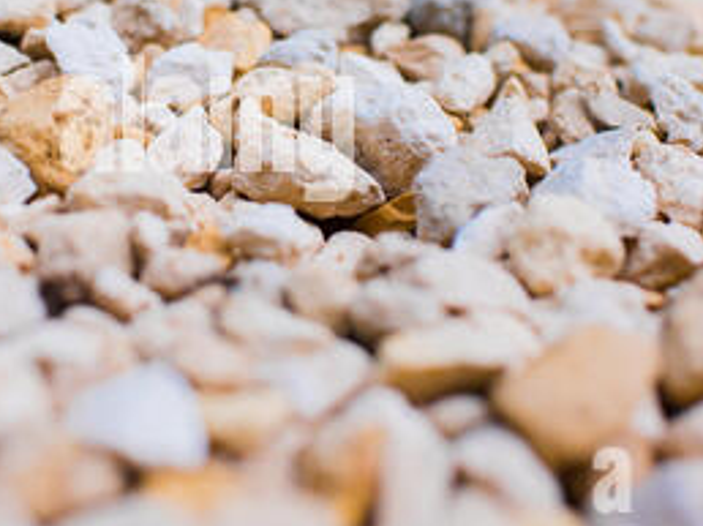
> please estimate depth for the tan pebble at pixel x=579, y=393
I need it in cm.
13.0 centimetres
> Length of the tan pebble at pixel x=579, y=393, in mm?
18 millimetres
